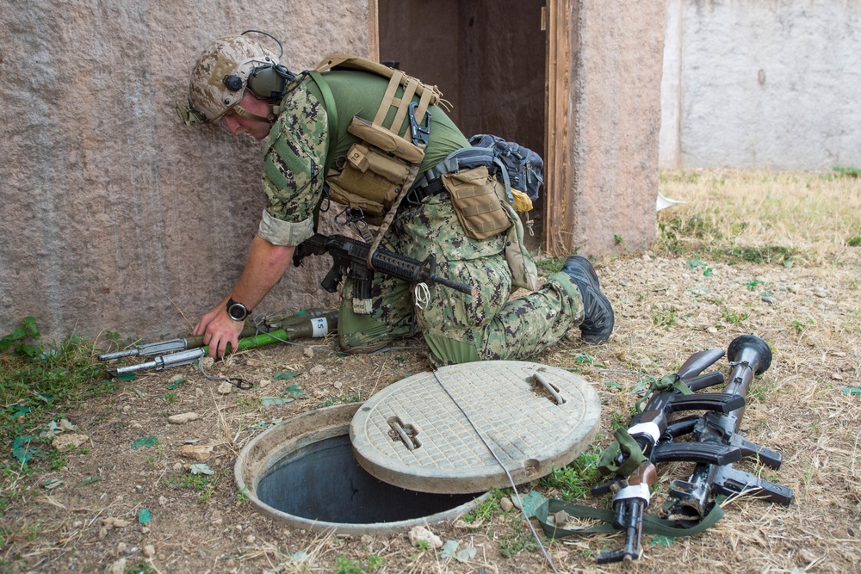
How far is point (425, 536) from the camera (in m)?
2.025
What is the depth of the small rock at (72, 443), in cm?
256.6
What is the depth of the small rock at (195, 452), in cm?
250.8
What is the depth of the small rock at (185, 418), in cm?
275.4
